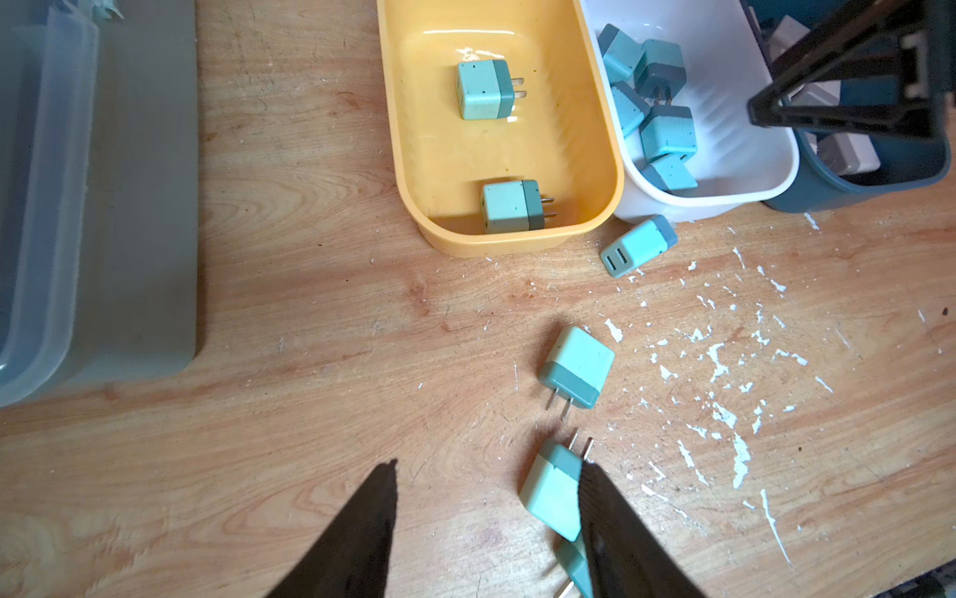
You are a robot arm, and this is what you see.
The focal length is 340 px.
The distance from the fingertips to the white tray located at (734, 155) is 0.374 m.
